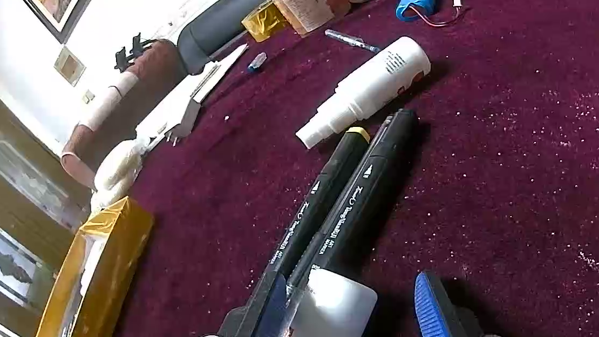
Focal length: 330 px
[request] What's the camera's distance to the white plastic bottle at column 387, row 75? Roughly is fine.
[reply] Somewhere near 19cm.
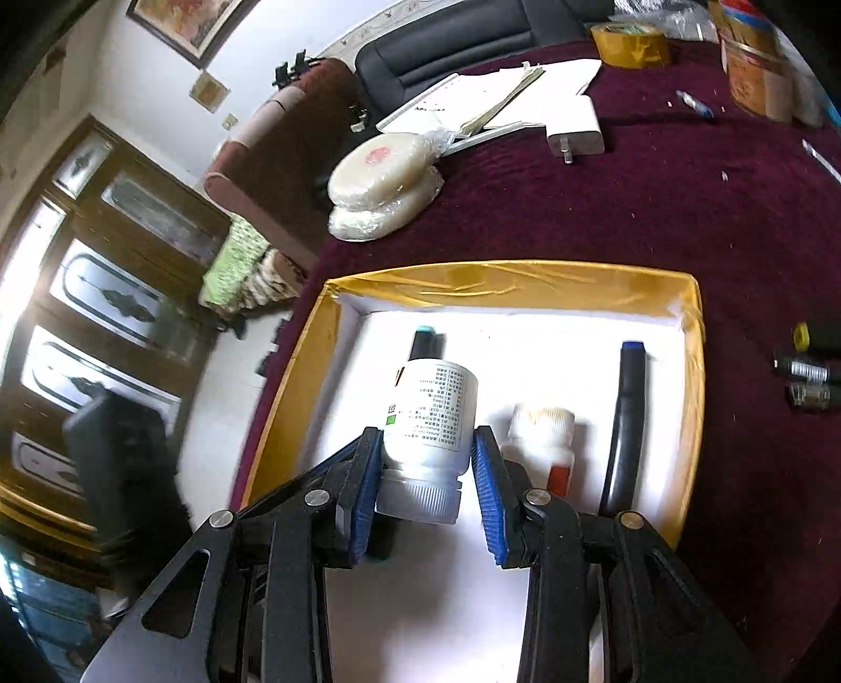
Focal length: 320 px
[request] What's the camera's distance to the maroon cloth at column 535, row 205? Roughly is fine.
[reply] Somewhere near 20cm.
